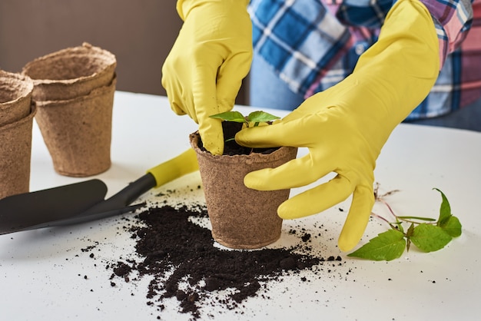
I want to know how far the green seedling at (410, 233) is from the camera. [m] The green seedling at (410, 233) is at a depth of 0.757 meters.
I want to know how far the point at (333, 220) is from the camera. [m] The point at (333, 220) is at a depth of 0.807 meters.
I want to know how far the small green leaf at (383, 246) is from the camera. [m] The small green leaf at (383, 246) is at a depth of 0.742 meters.
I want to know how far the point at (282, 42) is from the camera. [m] The point at (282, 42) is at a depth of 1.041 meters.
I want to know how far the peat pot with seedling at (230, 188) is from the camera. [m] The peat pot with seedling at (230, 188) is at a depth of 0.742 meters.
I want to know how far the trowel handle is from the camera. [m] The trowel handle is at a depth of 0.873 meters.
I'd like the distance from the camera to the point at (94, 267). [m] The photo places the point at (94, 267) at a depth of 0.739 meters.
